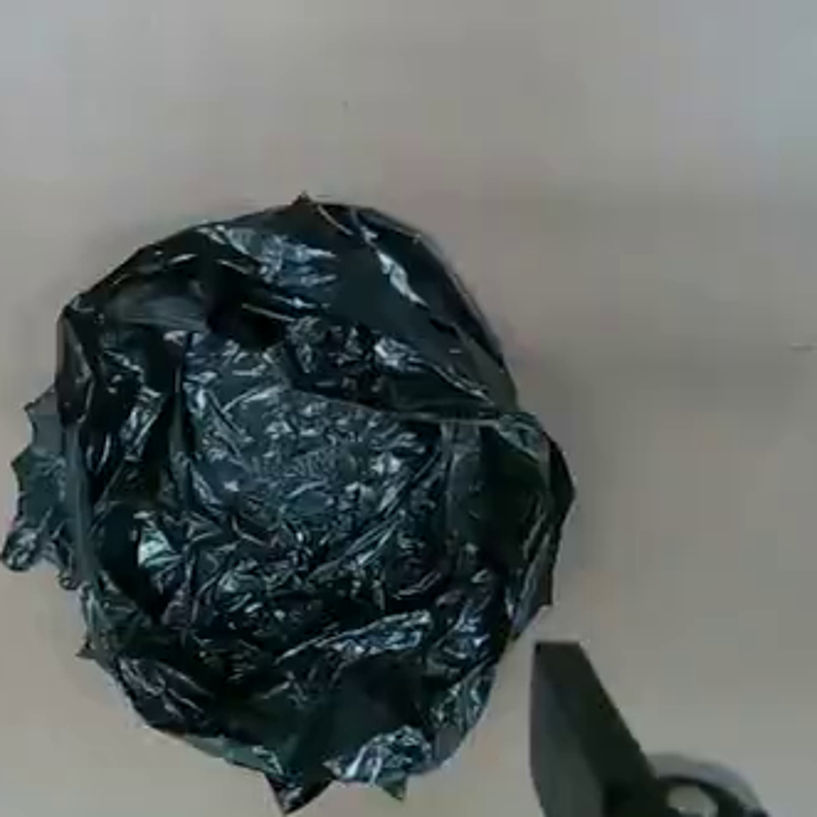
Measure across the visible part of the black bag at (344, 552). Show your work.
Real span ≈ 36.3 cm
Opposite edges: (108, 274), (480, 713)
Span in the image = √((480 - 108)² + (713 - 274)²) = 575 px
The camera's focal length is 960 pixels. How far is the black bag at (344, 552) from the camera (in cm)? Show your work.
Depth = focal length · real span / span in the image = 960 · 36.3 / 575 = 60.6 cm
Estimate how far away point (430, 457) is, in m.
0.615
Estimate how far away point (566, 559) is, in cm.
65.0
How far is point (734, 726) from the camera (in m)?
0.682
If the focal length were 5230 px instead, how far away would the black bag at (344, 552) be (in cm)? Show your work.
Depth = focal length · real span / span in the image = 5230 · 36.3 / 575 = 330.2 cm
